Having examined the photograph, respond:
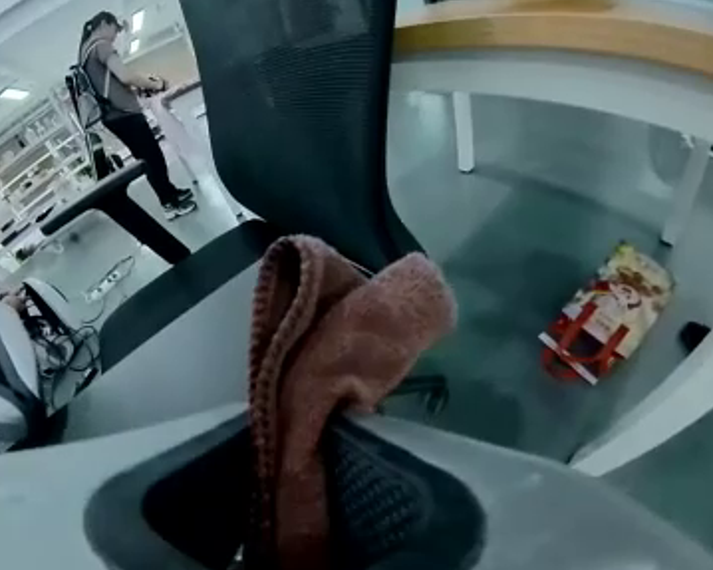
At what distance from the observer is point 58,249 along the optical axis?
218.6 centimetres

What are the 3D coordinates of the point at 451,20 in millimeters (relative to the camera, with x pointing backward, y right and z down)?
(-188, 84, -201)

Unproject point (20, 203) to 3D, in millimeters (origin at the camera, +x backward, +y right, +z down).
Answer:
(-2305, -4224, -995)

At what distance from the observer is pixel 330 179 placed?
1.087 feet

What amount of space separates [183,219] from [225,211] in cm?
36.9

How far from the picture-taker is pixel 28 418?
8.8 cm

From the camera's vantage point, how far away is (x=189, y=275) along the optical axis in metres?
0.550

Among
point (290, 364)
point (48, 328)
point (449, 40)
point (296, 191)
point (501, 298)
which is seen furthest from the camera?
point (48, 328)

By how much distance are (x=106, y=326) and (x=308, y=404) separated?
2.110ft

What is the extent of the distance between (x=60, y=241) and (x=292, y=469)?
385.5 cm

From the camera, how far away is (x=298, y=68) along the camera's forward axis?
276 millimetres

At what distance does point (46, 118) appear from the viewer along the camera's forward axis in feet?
6.560

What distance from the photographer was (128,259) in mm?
1615

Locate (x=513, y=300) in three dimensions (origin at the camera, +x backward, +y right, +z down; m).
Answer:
(-0.891, 0.472, 0.051)

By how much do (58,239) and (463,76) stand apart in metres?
3.856

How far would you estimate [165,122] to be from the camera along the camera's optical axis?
1.271 m

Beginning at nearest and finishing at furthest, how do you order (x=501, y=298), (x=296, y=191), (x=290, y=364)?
1. (x=290, y=364)
2. (x=296, y=191)
3. (x=501, y=298)

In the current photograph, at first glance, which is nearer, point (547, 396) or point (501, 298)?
point (547, 396)

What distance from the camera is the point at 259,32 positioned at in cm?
28.5

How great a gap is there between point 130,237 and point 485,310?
2350mm

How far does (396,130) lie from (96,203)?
6.322ft

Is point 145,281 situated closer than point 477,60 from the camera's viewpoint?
No

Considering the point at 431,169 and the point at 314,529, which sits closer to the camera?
the point at 314,529
